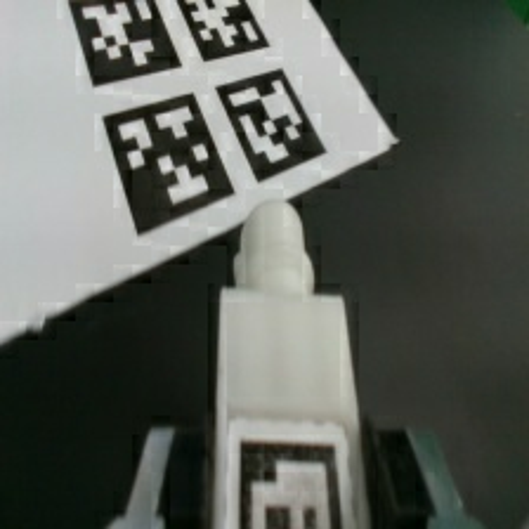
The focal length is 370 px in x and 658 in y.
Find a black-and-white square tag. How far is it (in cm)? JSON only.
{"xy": [168, 164], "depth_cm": 17.7}
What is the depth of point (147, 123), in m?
0.184
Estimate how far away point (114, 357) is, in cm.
13.4
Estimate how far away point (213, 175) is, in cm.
18.1
